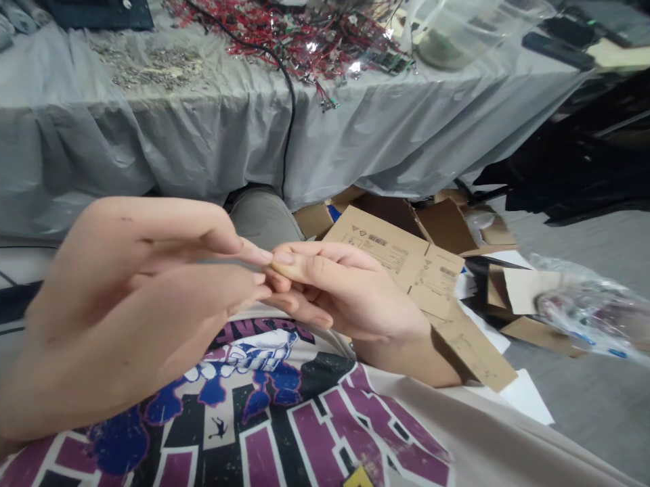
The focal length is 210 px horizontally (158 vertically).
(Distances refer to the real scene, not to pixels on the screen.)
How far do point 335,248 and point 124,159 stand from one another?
1.250 ft

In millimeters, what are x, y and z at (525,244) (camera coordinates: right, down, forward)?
(1202, 9, 1754)

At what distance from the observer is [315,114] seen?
35.1 centimetres

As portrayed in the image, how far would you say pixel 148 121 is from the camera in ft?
0.74

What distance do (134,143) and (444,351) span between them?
104.3cm

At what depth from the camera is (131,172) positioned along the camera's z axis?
303 millimetres

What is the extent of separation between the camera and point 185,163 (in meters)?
0.34

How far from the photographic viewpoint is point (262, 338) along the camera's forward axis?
23.4 cm

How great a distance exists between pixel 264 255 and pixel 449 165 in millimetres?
882

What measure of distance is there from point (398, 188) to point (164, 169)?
32.94 inches

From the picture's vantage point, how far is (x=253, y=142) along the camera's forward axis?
0.34 m

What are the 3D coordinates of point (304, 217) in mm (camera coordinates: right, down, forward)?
(-81, -134, 826)

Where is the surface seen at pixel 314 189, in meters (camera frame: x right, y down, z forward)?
(-0.033, -0.209, 0.644)

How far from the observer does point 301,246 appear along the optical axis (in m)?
0.15

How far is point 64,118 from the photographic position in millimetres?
167

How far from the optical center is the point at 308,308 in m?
0.14

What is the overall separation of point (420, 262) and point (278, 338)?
770 mm
